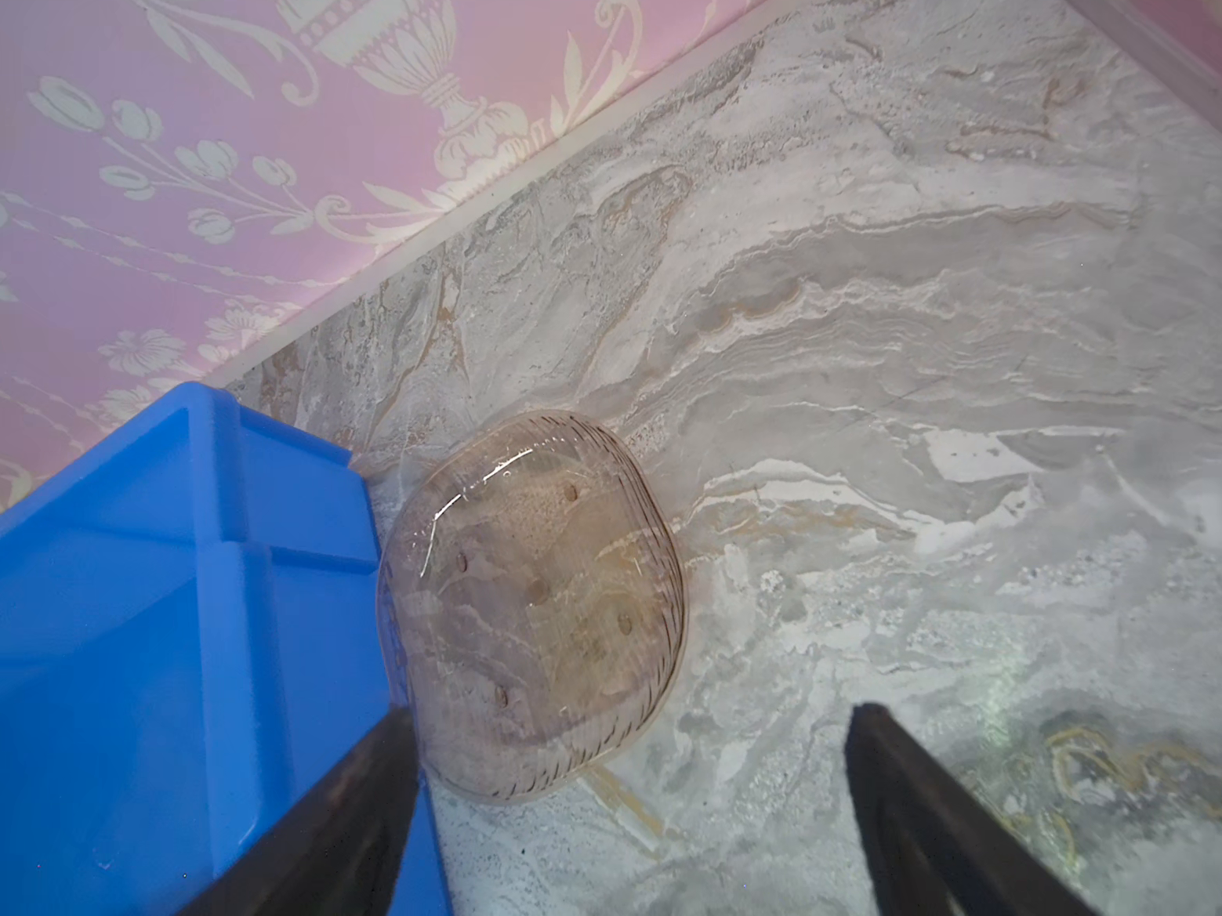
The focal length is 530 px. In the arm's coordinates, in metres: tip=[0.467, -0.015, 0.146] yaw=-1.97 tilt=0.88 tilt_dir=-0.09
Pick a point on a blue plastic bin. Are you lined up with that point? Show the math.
Blue plastic bin: pixel (132, 672)
Where the gripper would land if it went straight down: (737, 686)
Error right in the image ≈ -0.356 m
Error up in the image ≈ 0.001 m
Image right, in the arm's axes = (cos(yaw), sin(yaw)) = (cos(-1.97), sin(-1.97)) = (-0.389, -0.921)
Image up, in the arm's axes = (-sin(yaw), cos(yaw)) = (0.921, -0.389)
Move = error right × image right + error up × image up = -0.356 × (-0.389, -0.921) + 0.001 × (0.921, -0.389) = (0.139, 0.327) m
New position = tip + move = (0.467, -0.015) + (0.139, 0.327) = (0.606, 0.312) m
Length of the move = √(0.139² + 0.327²) = 0.355 m
Lined up (within 0.02 m)? 0.355 ≥ 0.02, so no
